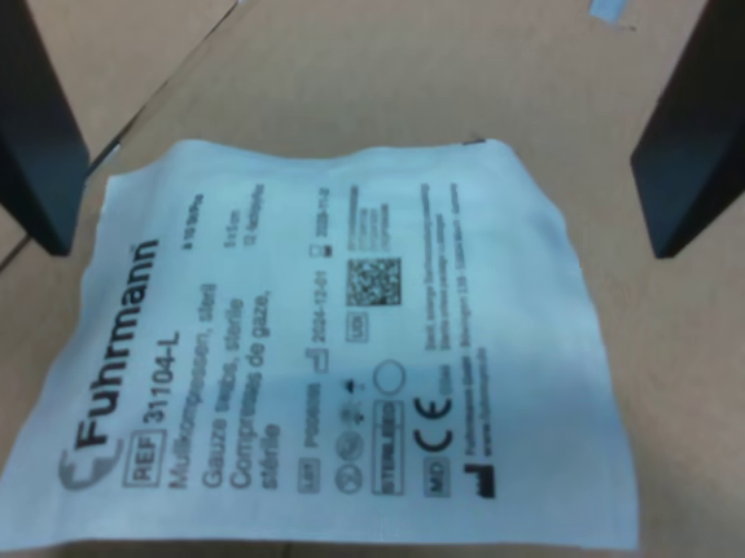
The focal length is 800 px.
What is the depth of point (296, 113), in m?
0.18
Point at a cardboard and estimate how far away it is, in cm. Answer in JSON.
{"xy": [375, 40], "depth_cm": 19.2}
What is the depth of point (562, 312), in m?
0.12
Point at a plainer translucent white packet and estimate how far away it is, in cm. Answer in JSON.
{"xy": [349, 347], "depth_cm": 11.3}
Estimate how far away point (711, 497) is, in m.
0.13
